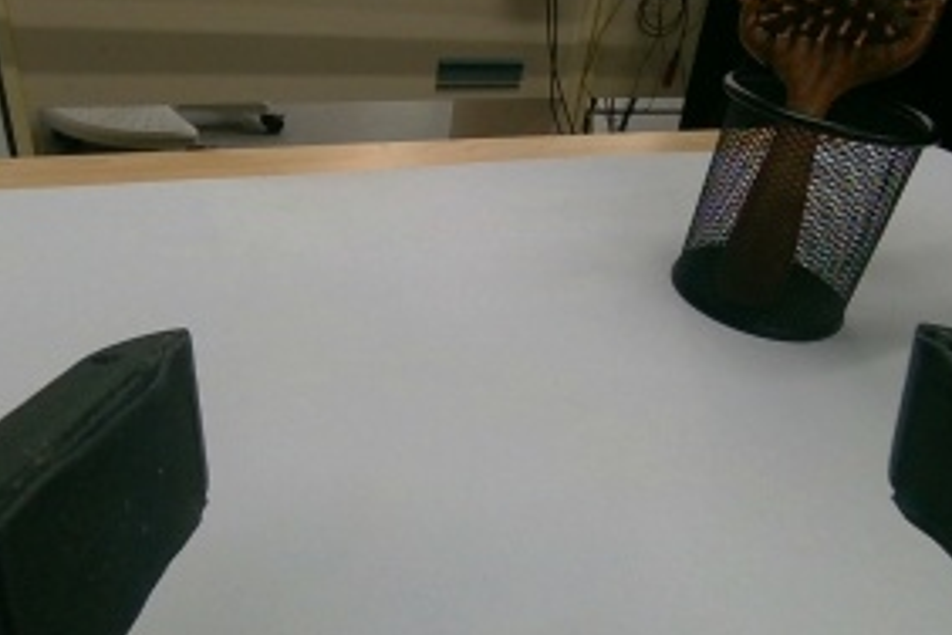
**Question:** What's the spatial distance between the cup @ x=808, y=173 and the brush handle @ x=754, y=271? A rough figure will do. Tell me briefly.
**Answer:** Best guess: 48mm.

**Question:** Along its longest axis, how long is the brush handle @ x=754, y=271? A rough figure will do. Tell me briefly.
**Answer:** 79mm, roughly.

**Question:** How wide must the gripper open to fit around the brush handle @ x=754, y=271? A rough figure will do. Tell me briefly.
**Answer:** About 23mm across.

